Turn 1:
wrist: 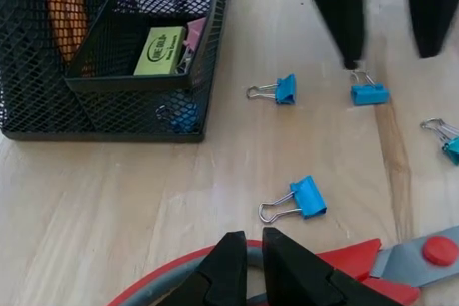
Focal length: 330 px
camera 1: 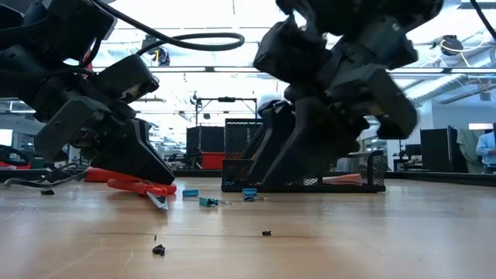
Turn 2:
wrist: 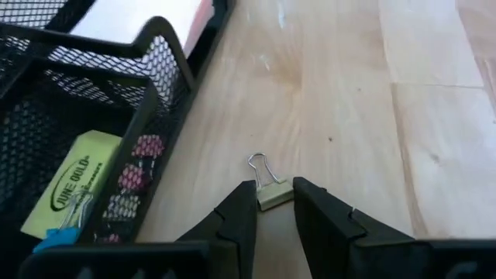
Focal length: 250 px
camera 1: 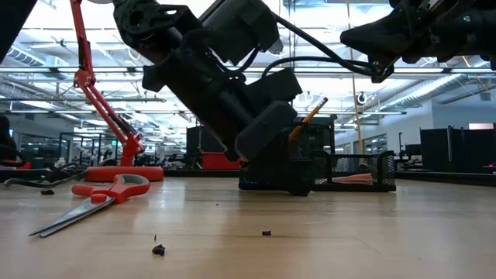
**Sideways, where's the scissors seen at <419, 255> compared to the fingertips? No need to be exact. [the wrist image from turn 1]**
Right: 60 mm.

